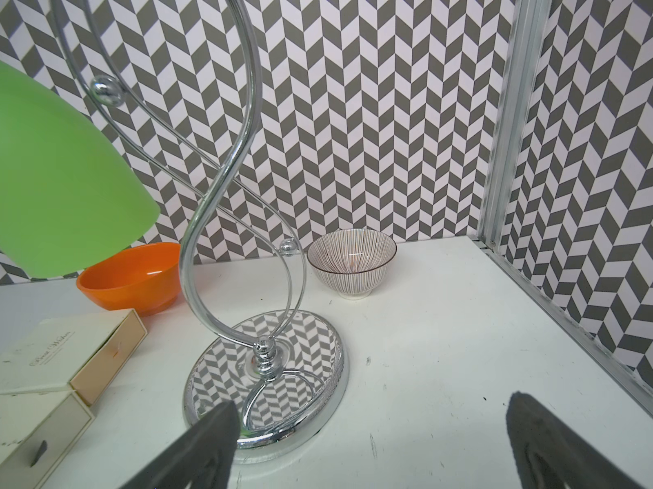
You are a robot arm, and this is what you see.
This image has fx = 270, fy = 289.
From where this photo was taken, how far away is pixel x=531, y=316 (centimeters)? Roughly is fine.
34
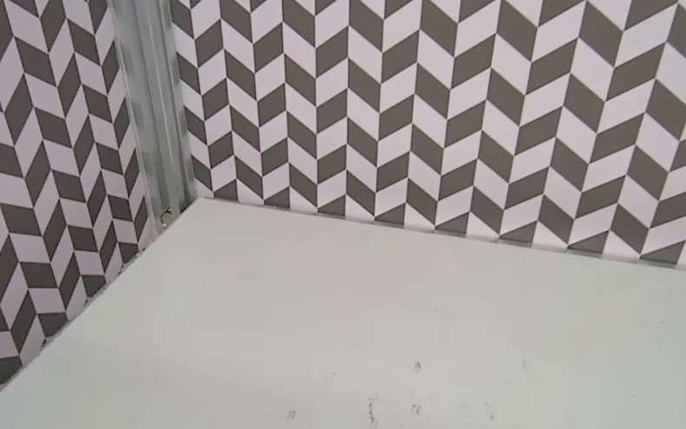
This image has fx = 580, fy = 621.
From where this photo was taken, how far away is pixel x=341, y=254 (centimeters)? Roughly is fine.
44
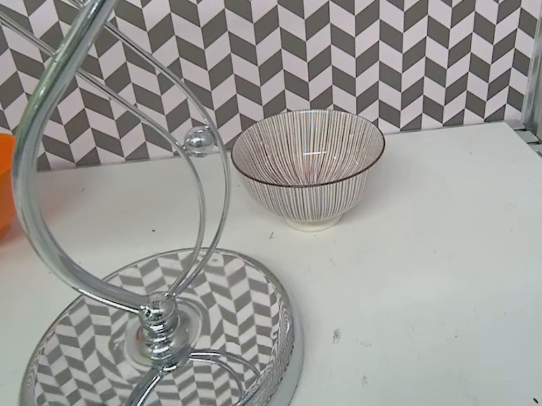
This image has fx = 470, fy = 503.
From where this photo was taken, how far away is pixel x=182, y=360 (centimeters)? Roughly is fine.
28
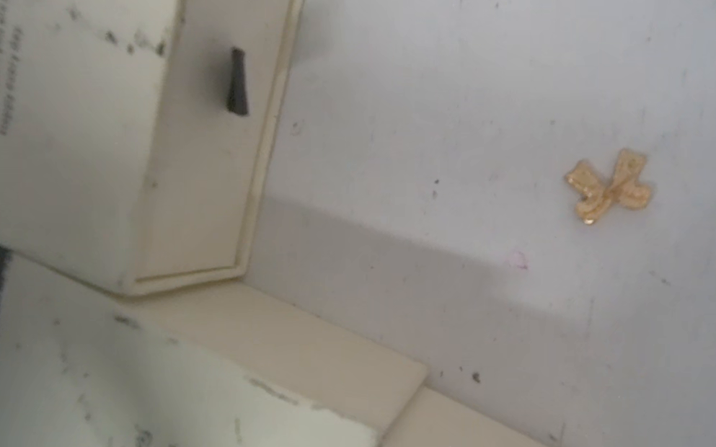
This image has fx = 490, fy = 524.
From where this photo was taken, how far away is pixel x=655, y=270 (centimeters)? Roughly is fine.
10
